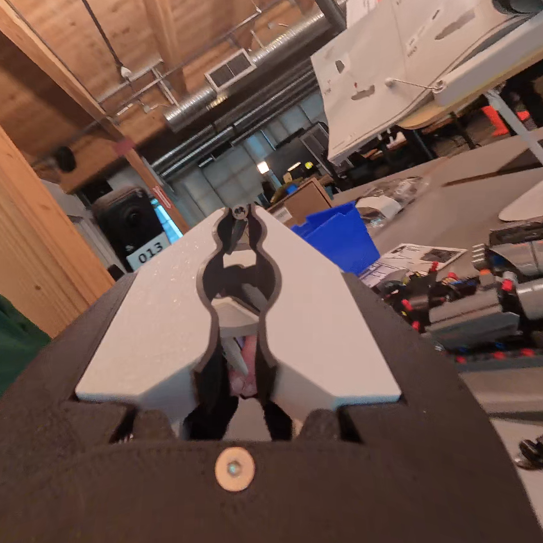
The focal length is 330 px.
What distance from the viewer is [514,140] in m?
0.673

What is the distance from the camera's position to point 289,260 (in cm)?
10.0

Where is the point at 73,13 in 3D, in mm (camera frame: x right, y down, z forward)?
(-1913, -2482, 2775)

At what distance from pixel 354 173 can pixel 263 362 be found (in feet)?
10.151

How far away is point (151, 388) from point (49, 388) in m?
0.020

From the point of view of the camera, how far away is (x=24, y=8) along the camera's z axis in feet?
7.987

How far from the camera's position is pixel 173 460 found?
5.2 cm

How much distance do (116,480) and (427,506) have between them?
0.044 metres

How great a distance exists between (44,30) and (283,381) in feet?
13.636

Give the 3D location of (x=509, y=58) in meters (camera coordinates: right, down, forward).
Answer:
(0.210, -0.193, 0.303)

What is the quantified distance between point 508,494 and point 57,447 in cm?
7.2

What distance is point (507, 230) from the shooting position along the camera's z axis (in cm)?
26.4

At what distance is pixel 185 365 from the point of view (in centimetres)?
6.9

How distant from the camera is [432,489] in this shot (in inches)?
2.11

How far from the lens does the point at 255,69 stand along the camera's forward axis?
177.32 inches

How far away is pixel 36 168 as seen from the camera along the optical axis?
14.302ft

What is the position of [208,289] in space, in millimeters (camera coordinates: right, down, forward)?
(-21, 5, 103)

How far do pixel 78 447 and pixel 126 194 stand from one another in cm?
22.2
